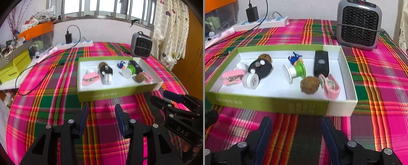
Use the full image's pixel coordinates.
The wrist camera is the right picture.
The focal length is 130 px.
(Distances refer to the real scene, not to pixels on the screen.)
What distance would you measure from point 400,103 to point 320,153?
6.78 inches

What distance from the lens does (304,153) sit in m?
0.14

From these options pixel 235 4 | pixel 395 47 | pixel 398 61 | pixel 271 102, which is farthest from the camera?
pixel 235 4

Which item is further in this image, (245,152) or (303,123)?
(303,123)

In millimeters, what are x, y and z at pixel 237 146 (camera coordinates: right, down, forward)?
(-45, 42, 67)

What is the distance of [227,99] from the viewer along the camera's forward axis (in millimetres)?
166

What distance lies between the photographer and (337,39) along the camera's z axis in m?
0.33

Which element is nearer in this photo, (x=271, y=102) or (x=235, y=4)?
(x=271, y=102)

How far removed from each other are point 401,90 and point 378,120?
0.348 ft

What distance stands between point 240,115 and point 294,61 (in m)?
0.14

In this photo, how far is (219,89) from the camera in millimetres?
207

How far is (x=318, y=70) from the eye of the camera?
21.9 centimetres

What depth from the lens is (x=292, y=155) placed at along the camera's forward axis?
13.4 centimetres

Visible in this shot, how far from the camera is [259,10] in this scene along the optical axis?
23.18 inches

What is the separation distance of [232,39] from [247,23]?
10.7cm

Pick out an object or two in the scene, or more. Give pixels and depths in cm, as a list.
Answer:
- black case [261,68]: 22.7 cm
- black block [321,63]: 22.7 cm
- green spool [298,70]: 21.1 cm
- grey heater [359,24]: 27.5 cm
- pink clip [331,88]: 19.3 cm
- white roll [251,80]: 19.6 cm

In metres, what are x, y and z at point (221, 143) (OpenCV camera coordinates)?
(-0.119, 0.086, 0.135)

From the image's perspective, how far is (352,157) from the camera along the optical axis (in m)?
0.07
